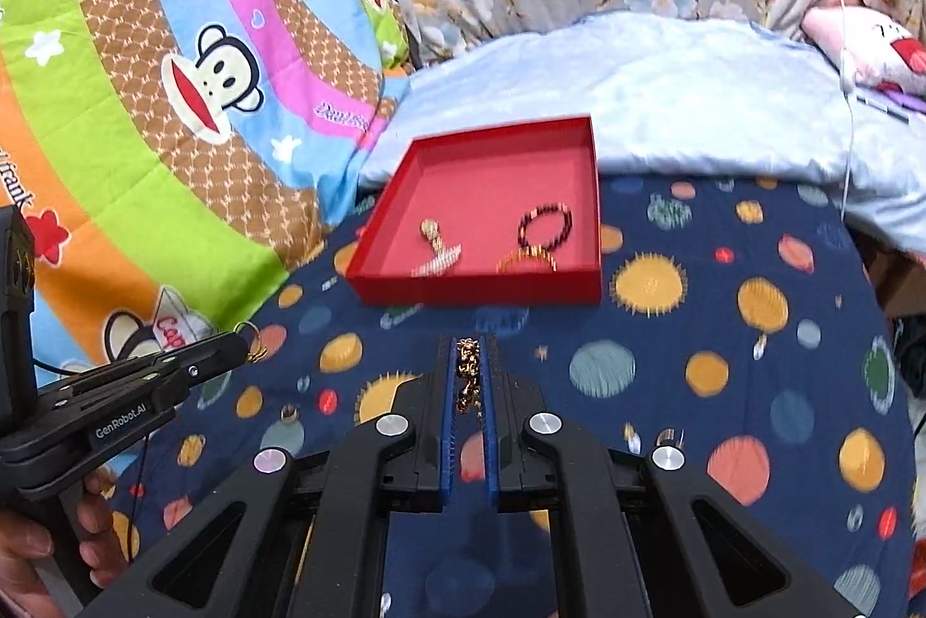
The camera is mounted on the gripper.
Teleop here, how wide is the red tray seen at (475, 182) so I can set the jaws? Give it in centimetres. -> 24.9 cm
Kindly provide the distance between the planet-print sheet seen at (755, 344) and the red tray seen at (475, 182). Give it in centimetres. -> 36.5 cm
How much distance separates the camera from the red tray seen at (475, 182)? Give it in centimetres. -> 49.2 cm
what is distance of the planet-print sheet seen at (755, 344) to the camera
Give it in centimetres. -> 24.2 cm
